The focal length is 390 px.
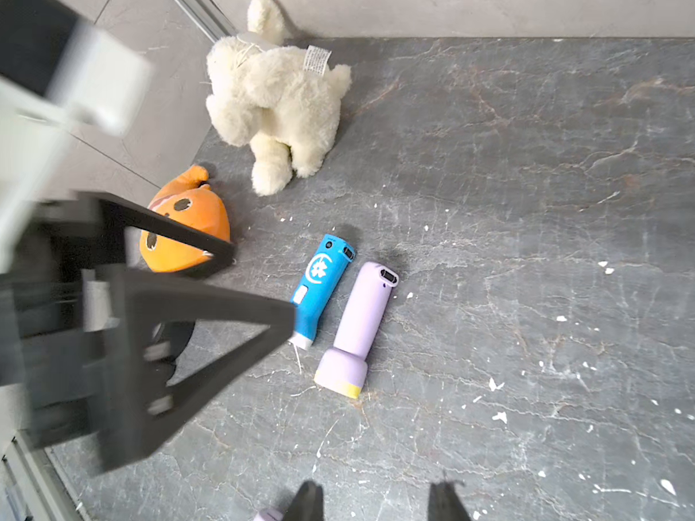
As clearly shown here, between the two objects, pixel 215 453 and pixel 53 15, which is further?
pixel 215 453

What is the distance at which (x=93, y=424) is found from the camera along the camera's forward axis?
0.14 metres

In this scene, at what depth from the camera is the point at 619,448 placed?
24.9 cm

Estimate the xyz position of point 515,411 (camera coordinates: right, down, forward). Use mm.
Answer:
(134, 113, 291)

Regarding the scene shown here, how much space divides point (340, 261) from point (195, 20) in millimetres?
546

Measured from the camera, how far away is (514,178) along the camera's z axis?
36.0 centimetres

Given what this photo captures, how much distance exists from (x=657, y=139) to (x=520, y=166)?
0.11 meters

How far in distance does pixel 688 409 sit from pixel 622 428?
42mm

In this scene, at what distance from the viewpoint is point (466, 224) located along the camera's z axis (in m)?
0.37

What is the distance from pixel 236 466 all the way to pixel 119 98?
1.219 ft

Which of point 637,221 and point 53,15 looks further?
point 637,221

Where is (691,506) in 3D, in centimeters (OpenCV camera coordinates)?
(21.9, 14.6, 22.0)

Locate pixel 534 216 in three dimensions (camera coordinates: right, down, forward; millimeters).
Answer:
(170, -37, 337)

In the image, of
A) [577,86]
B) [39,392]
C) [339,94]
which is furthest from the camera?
[339,94]

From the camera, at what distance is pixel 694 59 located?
12.19 inches

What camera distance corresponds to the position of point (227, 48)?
532 millimetres

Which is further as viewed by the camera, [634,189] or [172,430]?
[634,189]

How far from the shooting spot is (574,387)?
0.907ft

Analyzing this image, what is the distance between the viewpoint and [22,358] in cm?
12.0

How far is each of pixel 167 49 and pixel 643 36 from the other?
0.69 m

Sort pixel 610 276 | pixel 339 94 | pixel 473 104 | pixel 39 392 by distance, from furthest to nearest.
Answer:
pixel 339 94 → pixel 473 104 → pixel 610 276 → pixel 39 392

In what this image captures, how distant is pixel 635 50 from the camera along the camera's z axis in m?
0.34

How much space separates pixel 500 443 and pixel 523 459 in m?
0.02
